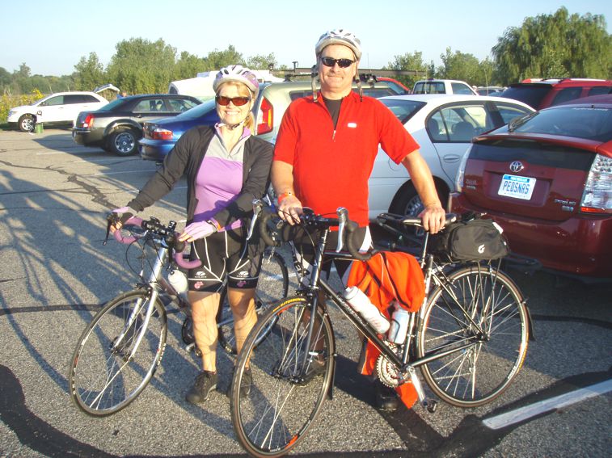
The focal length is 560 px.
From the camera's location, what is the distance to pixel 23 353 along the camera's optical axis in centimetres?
388

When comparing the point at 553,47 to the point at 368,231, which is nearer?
the point at 368,231

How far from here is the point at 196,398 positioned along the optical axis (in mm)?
3219

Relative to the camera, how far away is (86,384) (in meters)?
3.16

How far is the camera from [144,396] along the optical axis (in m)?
3.36

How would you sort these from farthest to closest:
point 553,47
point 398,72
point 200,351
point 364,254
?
1. point 553,47
2. point 398,72
3. point 200,351
4. point 364,254

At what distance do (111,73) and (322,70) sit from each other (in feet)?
168

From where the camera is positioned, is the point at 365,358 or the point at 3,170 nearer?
the point at 365,358

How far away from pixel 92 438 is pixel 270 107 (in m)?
6.09

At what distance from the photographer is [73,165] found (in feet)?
44.5

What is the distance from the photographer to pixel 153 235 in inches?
119

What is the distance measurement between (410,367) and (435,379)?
0.86 ft

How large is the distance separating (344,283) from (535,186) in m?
2.13

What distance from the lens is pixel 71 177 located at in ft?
38.5

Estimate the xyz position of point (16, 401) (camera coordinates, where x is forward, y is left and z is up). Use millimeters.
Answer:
(3275, 1683, -1001)

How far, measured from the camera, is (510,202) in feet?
14.9

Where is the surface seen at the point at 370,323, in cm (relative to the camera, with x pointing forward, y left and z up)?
(294, -34, -49)

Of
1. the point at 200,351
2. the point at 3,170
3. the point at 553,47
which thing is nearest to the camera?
the point at 200,351

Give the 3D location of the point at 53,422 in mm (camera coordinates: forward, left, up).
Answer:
(3076, 1377, -1055)

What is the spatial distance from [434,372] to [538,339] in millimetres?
1168

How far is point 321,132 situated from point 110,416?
6.41ft

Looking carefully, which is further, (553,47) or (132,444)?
(553,47)

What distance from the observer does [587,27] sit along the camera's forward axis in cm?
3978
